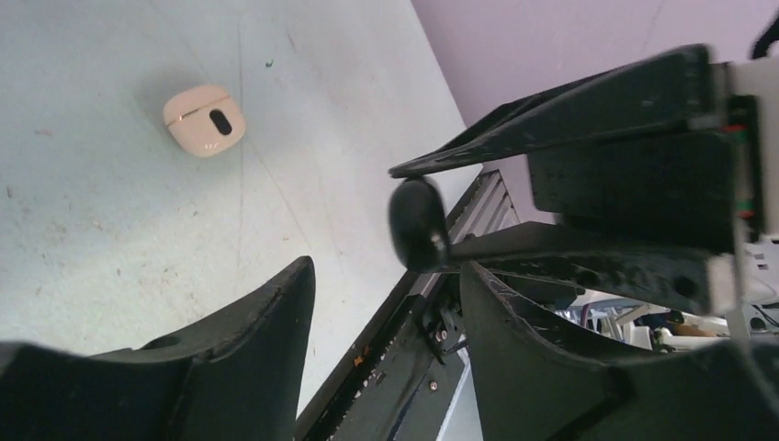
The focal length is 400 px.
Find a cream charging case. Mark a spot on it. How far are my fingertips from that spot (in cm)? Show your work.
Where the fingertips would meet: pixel (385, 268), depth ≈ 14.9 cm
Cream charging case: pixel (204, 118), depth ≈ 26.5 cm
Forward = object depth − fingertip depth = 26.5 − 14.9 = 11.6 cm
Right of the fingertips ≈ -12.4 cm
Down from the fingertips ≈ -8.7 cm
Total distance = √(forward² + right² + down²) = √(11.6² + (-12.4)² + (-8.7)²) = 19.1 cm
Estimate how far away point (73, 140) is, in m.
0.222
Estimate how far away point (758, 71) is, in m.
0.124
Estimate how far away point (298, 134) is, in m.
0.363
